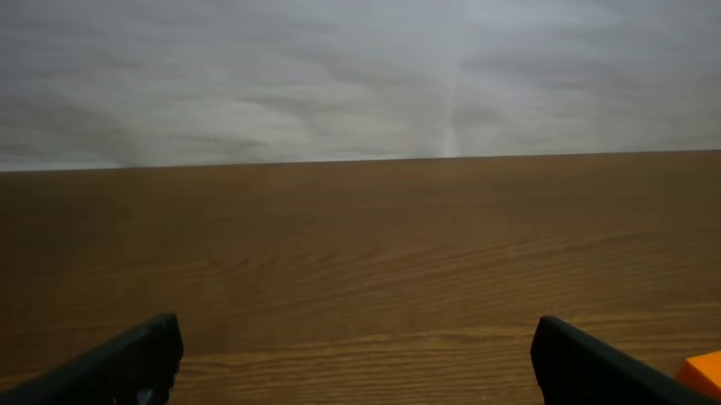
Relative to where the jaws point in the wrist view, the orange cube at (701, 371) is 10 centimeters down.
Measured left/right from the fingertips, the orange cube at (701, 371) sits 19 centimeters right.
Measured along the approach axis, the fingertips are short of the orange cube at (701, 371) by 8 centimeters.
